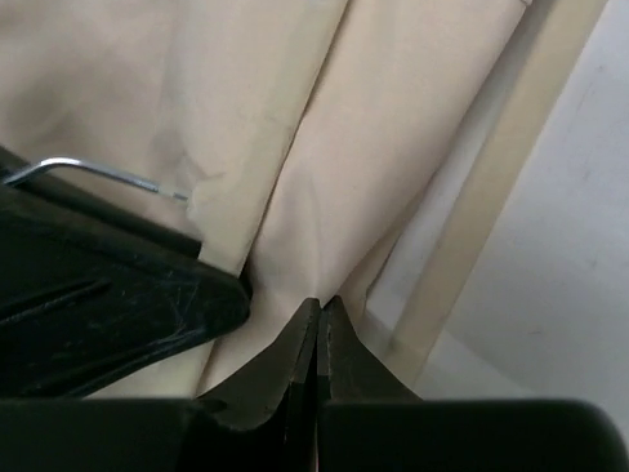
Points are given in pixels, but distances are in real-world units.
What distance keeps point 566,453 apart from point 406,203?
0.113 meters

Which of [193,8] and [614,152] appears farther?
[193,8]

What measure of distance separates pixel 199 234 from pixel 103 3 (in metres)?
0.111

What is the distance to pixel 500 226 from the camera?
134 mm

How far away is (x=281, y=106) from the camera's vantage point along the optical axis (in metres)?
0.135

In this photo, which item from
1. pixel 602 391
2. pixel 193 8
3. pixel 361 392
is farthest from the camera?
pixel 193 8

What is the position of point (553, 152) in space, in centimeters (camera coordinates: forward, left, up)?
(12.6, -6.1, 2.1)

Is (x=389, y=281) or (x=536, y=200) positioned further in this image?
(x=389, y=281)

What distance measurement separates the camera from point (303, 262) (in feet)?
0.471

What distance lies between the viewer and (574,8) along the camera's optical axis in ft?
0.406

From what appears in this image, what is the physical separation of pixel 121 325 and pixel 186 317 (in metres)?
0.016

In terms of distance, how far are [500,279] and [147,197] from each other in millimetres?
120

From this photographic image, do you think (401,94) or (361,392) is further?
(401,94)

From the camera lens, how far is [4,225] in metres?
0.117

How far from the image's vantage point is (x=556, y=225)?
12.5 centimetres

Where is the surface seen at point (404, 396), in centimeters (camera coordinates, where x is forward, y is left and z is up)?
(8.0, -1.4, -2.5)

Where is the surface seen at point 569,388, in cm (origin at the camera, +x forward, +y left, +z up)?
(12.1, -6.3, -3.8)

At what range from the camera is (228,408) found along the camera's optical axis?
73 millimetres

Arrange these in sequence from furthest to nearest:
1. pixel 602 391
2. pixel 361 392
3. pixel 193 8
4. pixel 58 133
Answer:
pixel 58 133 → pixel 193 8 → pixel 602 391 → pixel 361 392

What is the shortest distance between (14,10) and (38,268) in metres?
0.141

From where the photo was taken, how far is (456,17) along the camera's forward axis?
0.120 m

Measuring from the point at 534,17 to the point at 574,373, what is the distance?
0.299 feet

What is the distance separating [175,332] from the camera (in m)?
0.136
